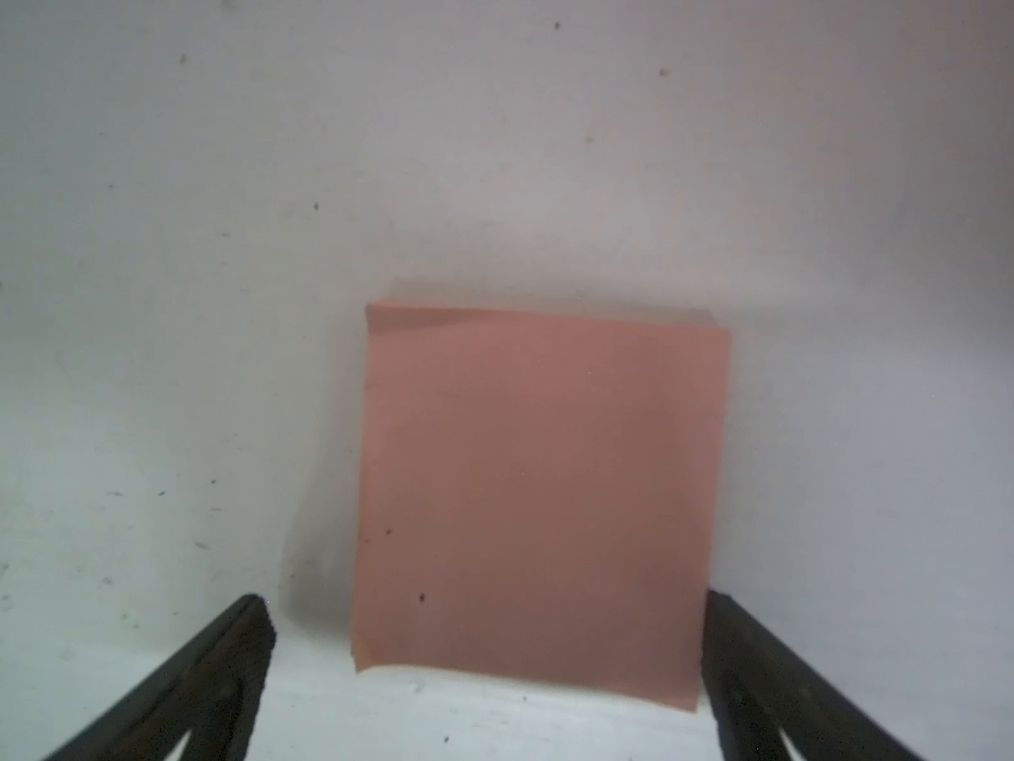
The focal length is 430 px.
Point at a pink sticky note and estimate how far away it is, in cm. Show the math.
Location: (540, 453)
Endpoints: (524, 677), (549, 315)
Size in the image = sqrt((549 - 524)^2 + (677 - 315)^2) = 363 px
Real size ≈ 7.6 cm
Distance from the camera = focal length * real size / size in the image = 430 * 7.6 / 363 = 9.0 cm
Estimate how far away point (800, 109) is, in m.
0.09
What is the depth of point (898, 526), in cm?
9.1
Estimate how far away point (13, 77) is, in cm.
9.5
